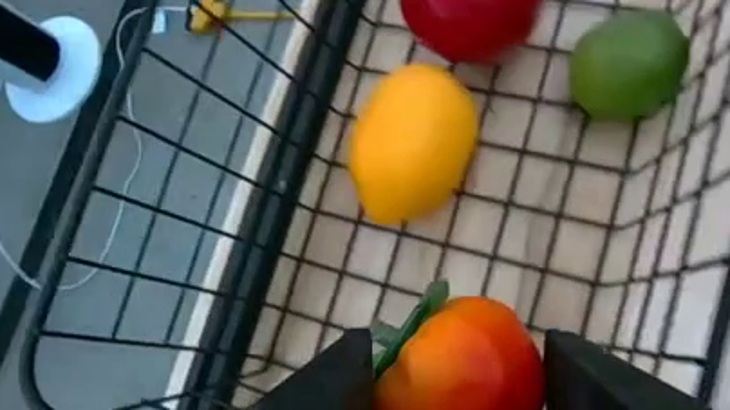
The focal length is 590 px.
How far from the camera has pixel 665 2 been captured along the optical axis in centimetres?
29.5

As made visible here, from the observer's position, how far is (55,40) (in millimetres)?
1576

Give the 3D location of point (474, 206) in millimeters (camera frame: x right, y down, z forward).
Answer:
(57, 1, 300)

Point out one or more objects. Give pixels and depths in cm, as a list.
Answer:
- yellow-orange fruit [411,141]: 26.1 cm
- small red-orange tomato [459,383]: 9.8 cm

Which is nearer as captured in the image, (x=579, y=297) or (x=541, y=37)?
(x=579, y=297)

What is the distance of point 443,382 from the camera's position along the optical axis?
0.323 feet

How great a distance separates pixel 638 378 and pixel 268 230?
0.828 feet

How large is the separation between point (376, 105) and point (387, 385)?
7.32 inches

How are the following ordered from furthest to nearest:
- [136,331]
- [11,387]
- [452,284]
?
[11,387] > [136,331] > [452,284]

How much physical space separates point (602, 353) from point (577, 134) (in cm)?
22.1

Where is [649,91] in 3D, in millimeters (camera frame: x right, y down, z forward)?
(126, -50, 254)

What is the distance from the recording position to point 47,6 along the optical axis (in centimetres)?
166.4

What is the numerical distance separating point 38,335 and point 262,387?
126 mm

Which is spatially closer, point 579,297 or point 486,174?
point 579,297

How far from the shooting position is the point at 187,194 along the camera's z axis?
1.25 metres

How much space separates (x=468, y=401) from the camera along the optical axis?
97 mm

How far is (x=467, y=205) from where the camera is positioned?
0.990 feet

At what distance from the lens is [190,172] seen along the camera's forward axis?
126.4 centimetres
